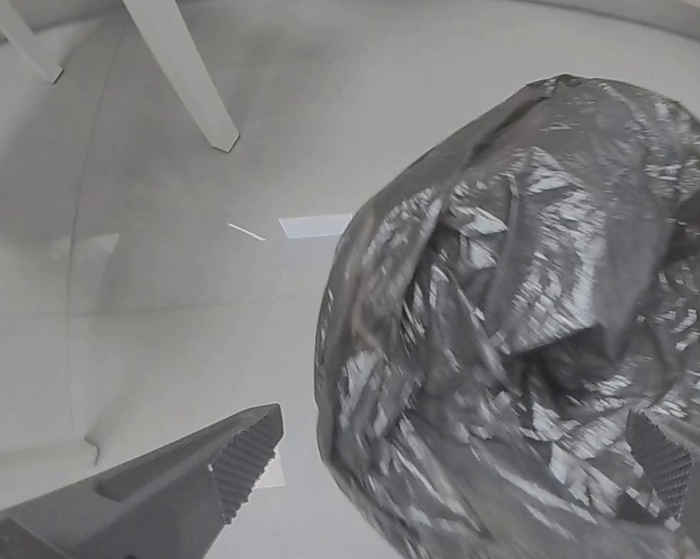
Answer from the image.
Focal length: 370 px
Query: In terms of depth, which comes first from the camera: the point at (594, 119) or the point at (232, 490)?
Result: point at (232, 490)
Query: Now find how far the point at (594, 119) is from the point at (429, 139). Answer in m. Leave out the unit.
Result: 0.303
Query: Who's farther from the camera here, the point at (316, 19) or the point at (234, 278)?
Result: point at (316, 19)
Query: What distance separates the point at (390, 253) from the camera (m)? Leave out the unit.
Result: 0.123
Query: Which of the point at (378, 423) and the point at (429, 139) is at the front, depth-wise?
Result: point at (378, 423)
